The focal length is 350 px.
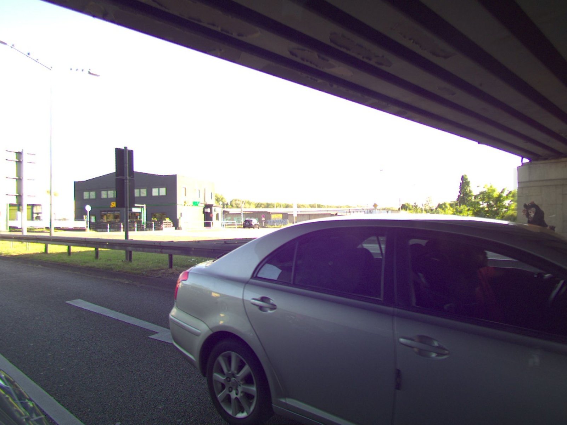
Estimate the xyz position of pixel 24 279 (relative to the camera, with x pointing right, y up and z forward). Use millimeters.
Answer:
(-6612, -1670, 9133)

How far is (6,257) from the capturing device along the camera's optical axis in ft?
45.3

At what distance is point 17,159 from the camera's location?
69.5 feet

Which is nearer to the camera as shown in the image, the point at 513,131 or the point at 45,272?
the point at 45,272

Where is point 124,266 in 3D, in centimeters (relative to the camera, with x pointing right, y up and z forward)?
(-430, -142, 961)

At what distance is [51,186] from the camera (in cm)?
1932

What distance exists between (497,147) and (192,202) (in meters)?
41.6

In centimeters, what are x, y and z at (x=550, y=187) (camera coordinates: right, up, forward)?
(1545, 144, 2025)

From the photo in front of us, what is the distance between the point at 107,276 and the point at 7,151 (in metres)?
17.2

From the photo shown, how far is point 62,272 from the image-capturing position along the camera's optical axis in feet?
33.8

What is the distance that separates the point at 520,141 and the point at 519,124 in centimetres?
355

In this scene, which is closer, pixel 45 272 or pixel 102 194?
pixel 45 272

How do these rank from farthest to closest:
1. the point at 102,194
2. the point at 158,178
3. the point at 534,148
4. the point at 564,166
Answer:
the point at 102,194 > the point at 158,178 > the point at 564,166 > the point at 534,148

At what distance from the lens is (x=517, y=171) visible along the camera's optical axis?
21655 millimetres

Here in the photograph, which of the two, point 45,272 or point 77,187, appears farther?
point 77,187

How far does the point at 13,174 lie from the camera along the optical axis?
2102 cm

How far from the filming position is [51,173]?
19.4 m

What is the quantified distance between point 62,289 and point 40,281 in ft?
6.07

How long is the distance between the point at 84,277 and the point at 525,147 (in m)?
20.2

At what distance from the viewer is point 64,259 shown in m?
11.9

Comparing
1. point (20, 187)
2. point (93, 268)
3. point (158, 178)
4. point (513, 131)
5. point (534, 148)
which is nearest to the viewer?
point (93, 268)

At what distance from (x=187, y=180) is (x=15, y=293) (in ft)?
147

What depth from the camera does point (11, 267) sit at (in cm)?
1178
